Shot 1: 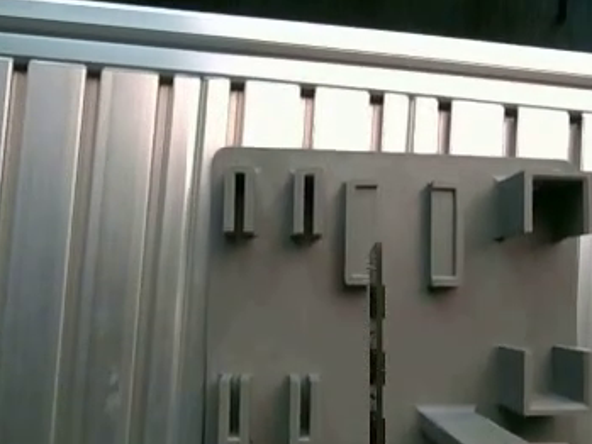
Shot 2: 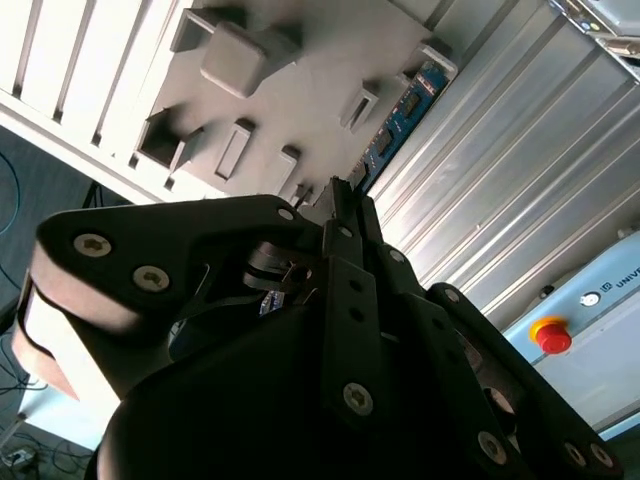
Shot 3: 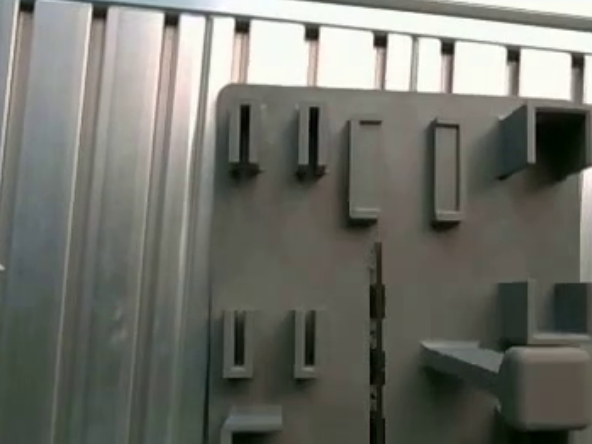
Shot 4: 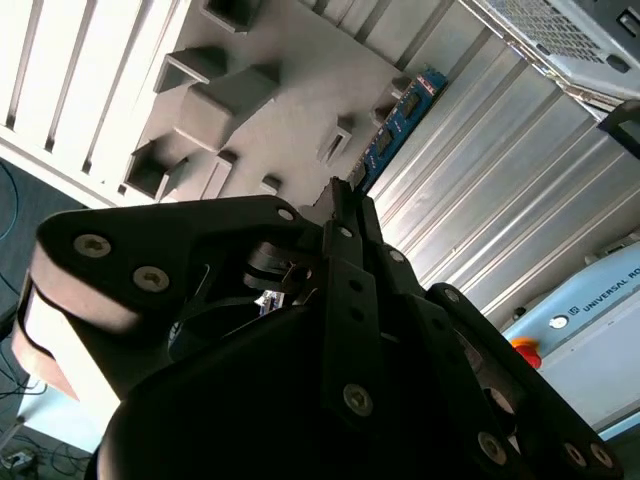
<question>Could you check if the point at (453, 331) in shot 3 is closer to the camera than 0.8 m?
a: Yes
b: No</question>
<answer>a: Yes</answer>
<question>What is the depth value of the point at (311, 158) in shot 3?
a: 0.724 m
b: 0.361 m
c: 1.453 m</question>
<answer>b: 0.361 m</answer>
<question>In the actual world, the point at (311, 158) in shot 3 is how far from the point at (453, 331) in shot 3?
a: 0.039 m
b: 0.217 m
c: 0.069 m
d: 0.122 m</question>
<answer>d: 0.122 m</answer>
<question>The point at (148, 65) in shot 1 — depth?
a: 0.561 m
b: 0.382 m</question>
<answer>b: 0.382 m</answer>
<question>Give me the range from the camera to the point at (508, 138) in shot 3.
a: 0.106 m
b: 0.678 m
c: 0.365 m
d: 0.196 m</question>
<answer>c: 0.365 m</answer>
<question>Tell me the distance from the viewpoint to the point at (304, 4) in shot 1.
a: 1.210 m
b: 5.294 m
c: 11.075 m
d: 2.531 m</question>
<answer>a: 1.210 m</answer>
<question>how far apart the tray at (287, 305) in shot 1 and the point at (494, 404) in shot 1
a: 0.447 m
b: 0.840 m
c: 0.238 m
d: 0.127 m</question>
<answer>d: 0.127 m</answer>
